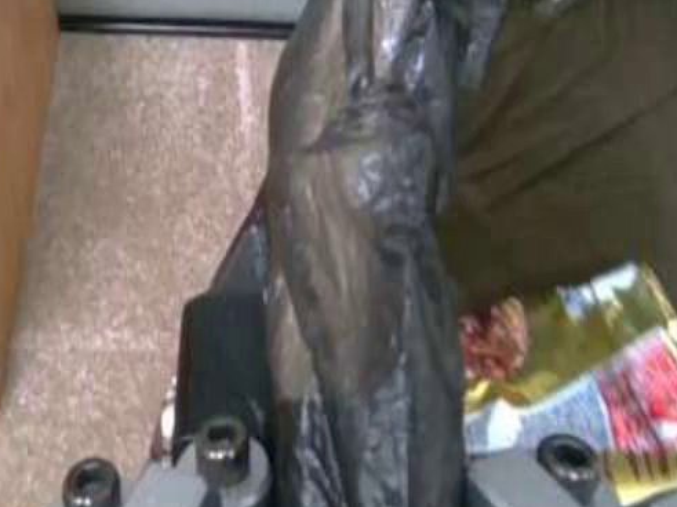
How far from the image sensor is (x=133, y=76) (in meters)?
0.66

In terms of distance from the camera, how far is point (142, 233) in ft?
1.89

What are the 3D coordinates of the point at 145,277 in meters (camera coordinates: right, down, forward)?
(-0.163, 0.015, 0.557)

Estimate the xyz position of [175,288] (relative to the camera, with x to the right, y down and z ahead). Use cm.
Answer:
(-13.7, 2.2, 55.9)

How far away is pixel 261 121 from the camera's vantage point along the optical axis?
2.155 ft

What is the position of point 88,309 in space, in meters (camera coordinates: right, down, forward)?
(-0.205, 0.034, 0.535)

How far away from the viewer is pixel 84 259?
1.818ft

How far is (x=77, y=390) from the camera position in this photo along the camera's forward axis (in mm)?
503

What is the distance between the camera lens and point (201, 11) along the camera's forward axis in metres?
0.68

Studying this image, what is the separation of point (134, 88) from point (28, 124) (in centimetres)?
12.3

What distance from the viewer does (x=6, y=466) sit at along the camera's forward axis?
0.47 metres

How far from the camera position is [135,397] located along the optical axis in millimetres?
509

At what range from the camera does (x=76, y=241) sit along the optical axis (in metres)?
0.56
